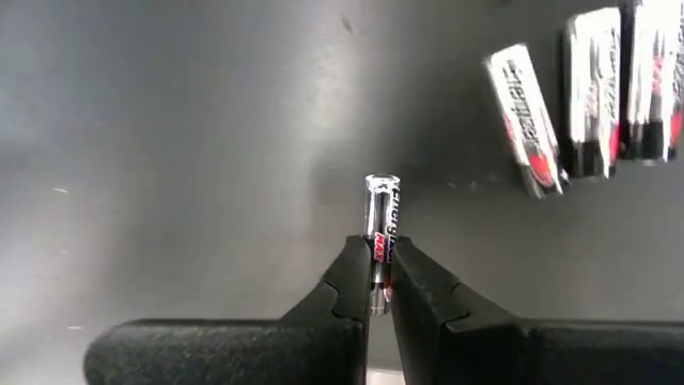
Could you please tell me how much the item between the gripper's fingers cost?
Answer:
I'm sorry, but I can't tell its price from the photo.
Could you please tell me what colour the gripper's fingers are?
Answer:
The gripper's fingers are black.
nearer the camera? the spot at (123, 276) or the spot at (328, 111)
Answer:
the spot at (328, 111)
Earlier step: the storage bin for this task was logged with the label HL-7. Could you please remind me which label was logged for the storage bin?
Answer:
The label was HL-7.
distance from camera to the silvery-white battery @ (382, 218)?
Answer:
101 millimetres
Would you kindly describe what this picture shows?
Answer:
A black gripper is holding a cylindrical battery above a dark grey surface, with three more batteries lying at the upper right.
Say how far the spot at (103, 81) is from the silvery-white battery @ (382, 218).
Answer:
138 millimetres
